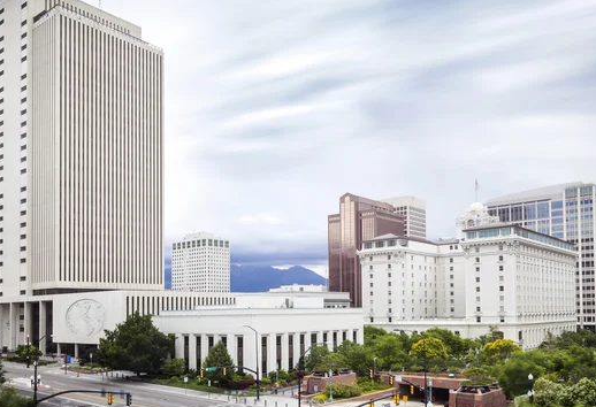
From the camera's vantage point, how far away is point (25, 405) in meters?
66.6

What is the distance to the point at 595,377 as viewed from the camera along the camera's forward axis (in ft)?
234

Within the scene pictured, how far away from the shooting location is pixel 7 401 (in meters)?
66.1

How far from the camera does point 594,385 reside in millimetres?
60630

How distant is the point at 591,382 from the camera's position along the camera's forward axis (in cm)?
6138

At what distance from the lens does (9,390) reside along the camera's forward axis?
221 ft

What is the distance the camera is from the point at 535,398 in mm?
64858
